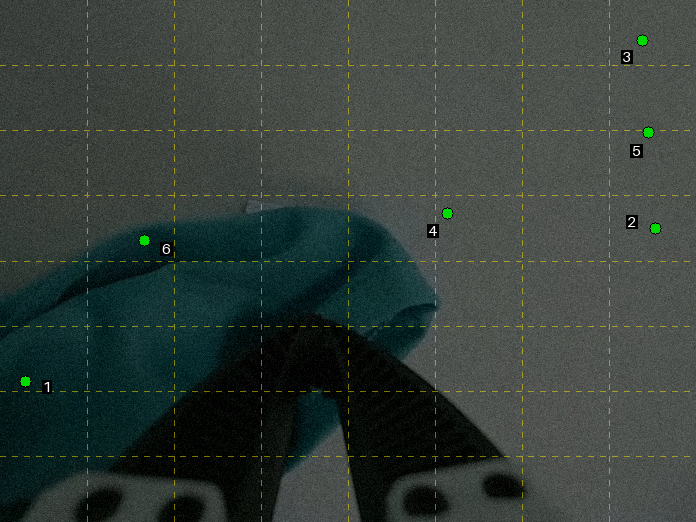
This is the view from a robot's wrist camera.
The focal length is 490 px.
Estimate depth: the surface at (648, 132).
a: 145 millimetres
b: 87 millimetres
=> a
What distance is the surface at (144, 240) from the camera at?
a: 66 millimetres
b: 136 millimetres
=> b
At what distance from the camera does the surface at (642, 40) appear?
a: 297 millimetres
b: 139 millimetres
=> b
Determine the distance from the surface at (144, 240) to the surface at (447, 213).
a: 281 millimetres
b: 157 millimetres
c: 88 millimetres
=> c
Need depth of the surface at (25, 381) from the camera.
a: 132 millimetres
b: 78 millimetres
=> a
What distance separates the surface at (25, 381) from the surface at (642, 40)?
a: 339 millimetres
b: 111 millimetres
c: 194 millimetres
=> c
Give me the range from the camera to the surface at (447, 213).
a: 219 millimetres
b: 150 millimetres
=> b
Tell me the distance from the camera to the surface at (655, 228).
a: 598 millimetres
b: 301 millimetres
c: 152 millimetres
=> c
